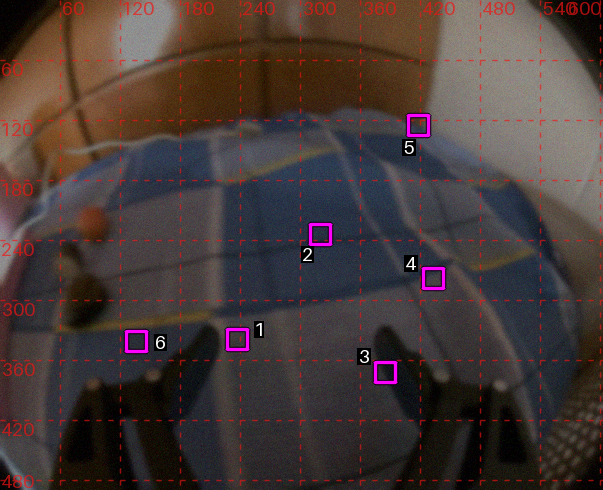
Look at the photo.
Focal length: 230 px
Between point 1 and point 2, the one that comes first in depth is point 1.
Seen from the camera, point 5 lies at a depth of 0.433 metres.
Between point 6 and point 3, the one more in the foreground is point 3.
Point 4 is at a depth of 0.145 metres.
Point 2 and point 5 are 0.489 metres apart.
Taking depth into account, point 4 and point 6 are 0.206 metres apart.
